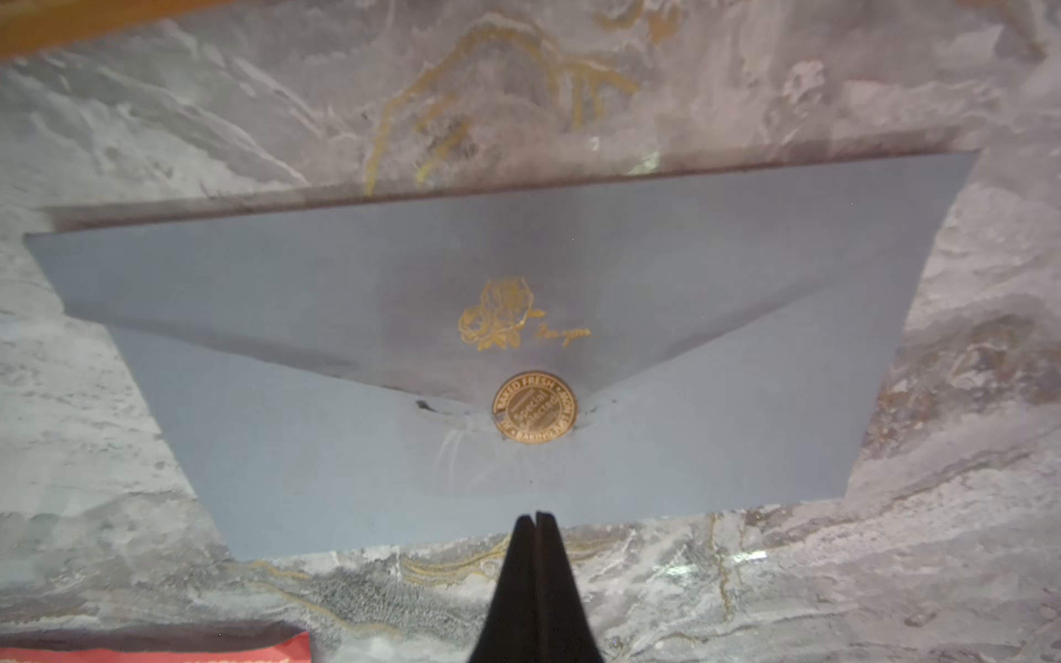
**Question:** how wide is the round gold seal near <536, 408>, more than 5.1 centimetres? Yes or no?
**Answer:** no

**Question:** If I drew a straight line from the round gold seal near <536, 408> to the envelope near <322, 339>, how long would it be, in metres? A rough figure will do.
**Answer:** Close to 0.06 metres.

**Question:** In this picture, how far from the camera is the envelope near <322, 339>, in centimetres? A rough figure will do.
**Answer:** That's 10 centimetres.

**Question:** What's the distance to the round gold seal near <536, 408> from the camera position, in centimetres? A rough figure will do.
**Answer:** Depth: 11 centimetres.

